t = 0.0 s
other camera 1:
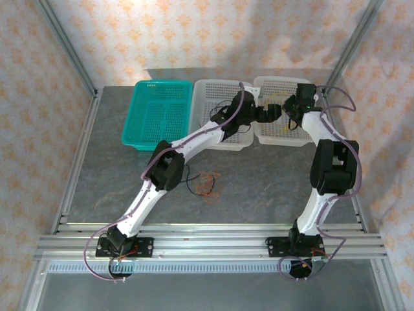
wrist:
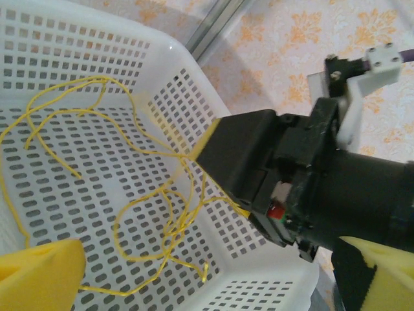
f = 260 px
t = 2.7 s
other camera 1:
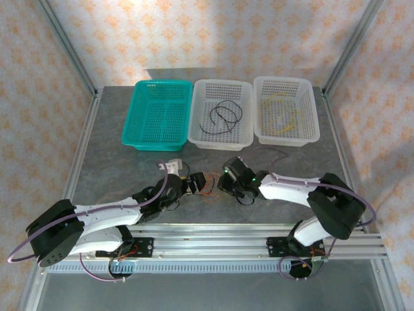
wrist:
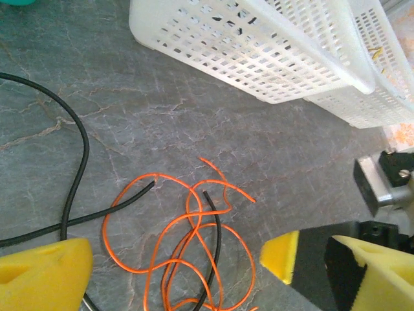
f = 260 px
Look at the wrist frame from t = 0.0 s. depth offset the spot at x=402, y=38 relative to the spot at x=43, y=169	9.5cm.
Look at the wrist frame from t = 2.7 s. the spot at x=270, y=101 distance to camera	30.5cm.
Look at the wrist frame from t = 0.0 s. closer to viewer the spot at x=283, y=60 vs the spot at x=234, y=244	The spot at x=234, y=244.
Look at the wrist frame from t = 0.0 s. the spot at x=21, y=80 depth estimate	25.8cm.
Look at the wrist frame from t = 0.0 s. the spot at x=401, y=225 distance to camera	10.4cm.
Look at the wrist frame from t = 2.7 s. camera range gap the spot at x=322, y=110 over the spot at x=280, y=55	21.4cm.
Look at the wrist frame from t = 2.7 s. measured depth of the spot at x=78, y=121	16.3cm.
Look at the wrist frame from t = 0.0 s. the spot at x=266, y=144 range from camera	14.9cm.
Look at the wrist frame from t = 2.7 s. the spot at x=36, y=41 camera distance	17.0cm.
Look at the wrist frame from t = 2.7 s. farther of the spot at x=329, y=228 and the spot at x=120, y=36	The spot at x=120, y=36.
